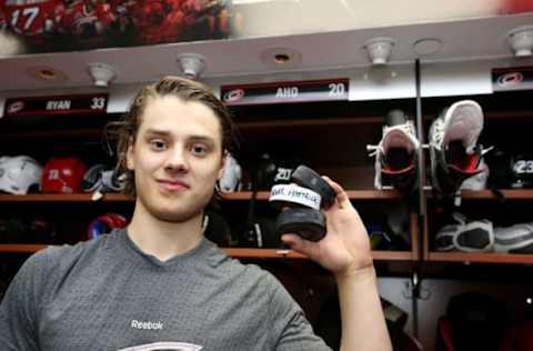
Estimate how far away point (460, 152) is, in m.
1.155
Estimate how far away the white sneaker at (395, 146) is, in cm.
121.4
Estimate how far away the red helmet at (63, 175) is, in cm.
171.3
